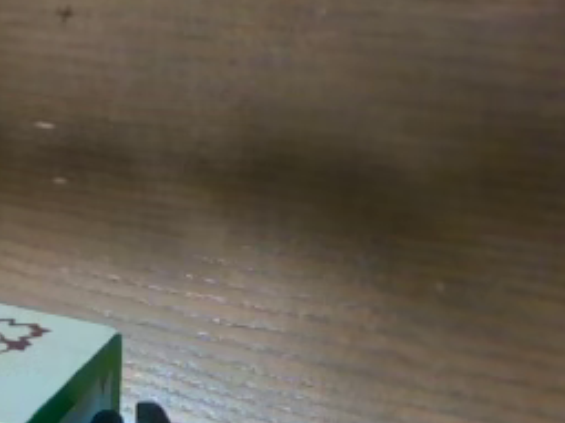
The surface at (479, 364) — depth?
Roughly 0.191 meters.

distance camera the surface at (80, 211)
Around 0.200 meters.

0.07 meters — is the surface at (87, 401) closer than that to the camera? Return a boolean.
False

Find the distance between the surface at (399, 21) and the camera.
The surface at (399, 21) sits about 0.203 meters away.

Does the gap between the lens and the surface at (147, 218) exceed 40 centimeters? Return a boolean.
False

